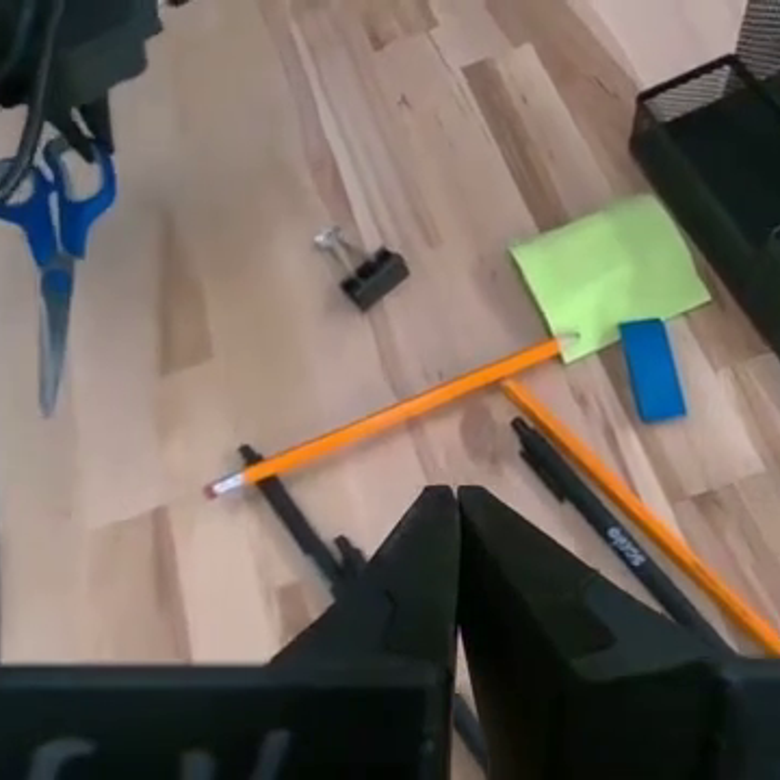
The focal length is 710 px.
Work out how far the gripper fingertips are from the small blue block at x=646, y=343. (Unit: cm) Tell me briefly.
My estimate: 24.0 cm.
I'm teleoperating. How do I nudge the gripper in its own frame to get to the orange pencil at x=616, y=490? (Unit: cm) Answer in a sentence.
Shift 8.3 cm right, 9.0 cm down and 17.3 cm forward.
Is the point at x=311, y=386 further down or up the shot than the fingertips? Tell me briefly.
The point at x=311, y=386 is further up in the shot.
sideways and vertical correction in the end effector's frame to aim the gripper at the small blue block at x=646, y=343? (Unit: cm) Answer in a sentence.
Go 10.3 cm right and 3.6 cm down.
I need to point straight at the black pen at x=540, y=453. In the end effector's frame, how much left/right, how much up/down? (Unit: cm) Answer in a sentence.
The alignment correction needed for the black pen at x=540, y=453 in the tool frame is 5.2 cm right and 7.9 cm down.
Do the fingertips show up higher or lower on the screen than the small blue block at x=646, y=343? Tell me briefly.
The fingertips are lower in the photo.
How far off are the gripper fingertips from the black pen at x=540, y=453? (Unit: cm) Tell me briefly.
About 20.9 cm straight-line.
